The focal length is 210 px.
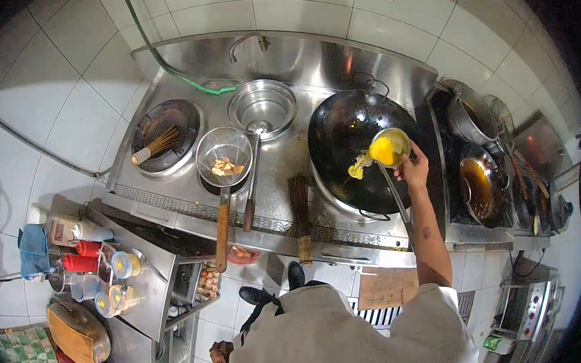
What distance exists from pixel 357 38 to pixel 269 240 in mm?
913

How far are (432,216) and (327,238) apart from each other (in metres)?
0.42

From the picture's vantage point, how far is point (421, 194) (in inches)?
16.61

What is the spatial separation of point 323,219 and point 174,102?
885mm

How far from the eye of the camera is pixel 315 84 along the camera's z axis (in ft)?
3.12

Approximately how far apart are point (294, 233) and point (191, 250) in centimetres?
59.3

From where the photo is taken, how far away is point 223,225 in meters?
0.62

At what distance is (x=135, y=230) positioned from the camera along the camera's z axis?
2.625 ft

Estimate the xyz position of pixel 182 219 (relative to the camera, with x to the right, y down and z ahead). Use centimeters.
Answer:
(-40.5, 14.4, 70.8)

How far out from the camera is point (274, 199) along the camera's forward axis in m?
0.79

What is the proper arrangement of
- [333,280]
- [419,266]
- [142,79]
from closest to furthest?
[419,266] → [142,79] → [333,280]

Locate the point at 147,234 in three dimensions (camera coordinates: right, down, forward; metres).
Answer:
(-0.698, 0.261, 0.829)

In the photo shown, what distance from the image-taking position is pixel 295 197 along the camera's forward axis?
0.77m

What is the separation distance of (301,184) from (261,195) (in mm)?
159

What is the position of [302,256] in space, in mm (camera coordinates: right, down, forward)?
(40, 239, 642)

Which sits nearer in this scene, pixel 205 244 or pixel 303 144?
pixel 303 144

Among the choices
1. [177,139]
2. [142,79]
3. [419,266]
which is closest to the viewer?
[419,266]

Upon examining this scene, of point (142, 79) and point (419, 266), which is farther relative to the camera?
point (142, 79)

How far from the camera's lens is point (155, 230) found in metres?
0.84

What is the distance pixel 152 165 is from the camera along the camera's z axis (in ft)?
2.50

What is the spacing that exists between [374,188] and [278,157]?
399 millimetres

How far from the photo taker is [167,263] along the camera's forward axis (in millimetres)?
610
